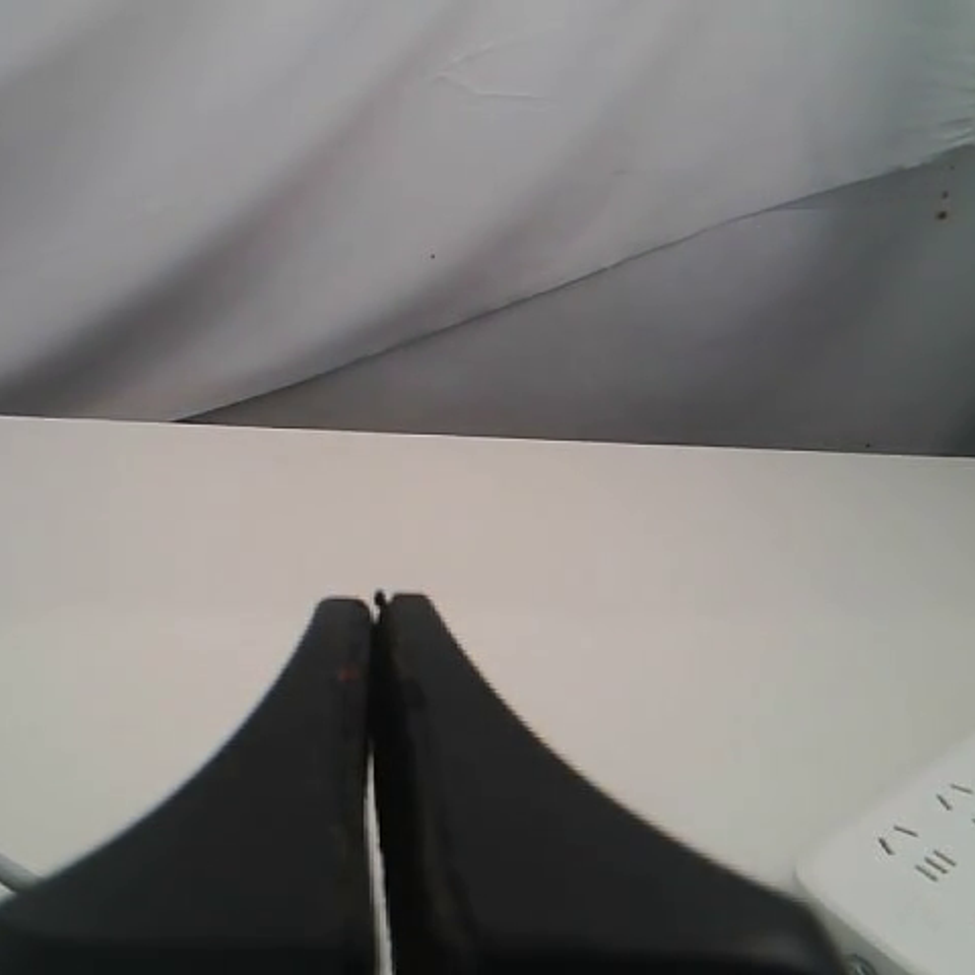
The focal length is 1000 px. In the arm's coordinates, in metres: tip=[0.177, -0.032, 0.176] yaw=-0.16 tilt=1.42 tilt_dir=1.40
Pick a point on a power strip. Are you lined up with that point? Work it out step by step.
Power strip: pixel (937, 880)
Where the gripper would land, going straight down: below the image
Offset right in the image ≈ 0.217 m
Offset up in the image ≈ 0.142 m
Image right, in the arm's axes = (cos(yaw), sin(yaw)) = (cos(-0.16), sin(-0.16)) = (0.987, -0.159)
Image up, in the arm's axes = (-sin(yaw), cos(yaw)) = (0.159, 0.987)
Move = offset right × image right + offset up × image up = 0.217 × (0.987, -0.159) + 0.142 × (0.159, 0.987) = (0.237, 0.106) m
Target = tip + move = (0.177, -0.032) + (0.237, 0.106) = (0.414, 0.074) m
Distance to move = √(0.237² + 0.106²) = 0.260 m
Lined up (within 0.02 m)? 0.260 ≥ 0.02, so no
